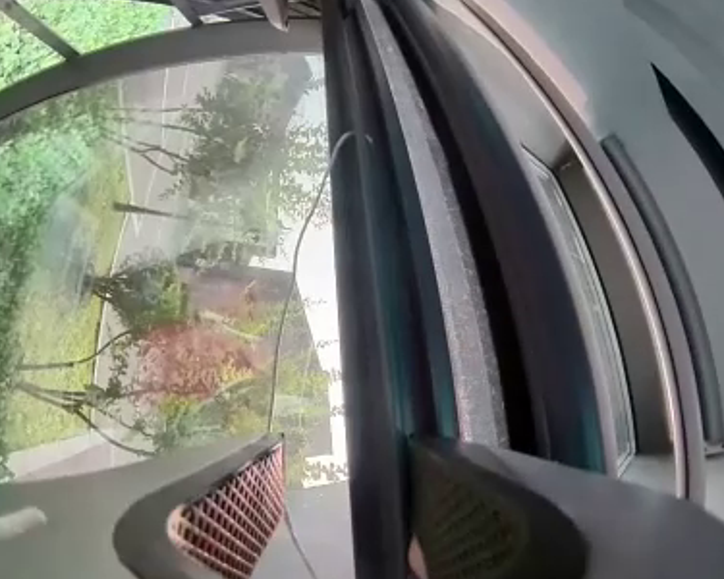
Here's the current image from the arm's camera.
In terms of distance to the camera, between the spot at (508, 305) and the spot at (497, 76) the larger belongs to the spot at (497, 76).
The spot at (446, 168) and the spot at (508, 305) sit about 0.09 meters from each other.
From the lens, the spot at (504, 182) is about 0.16 meters away.
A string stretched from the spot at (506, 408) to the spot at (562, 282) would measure 0.07 meters.
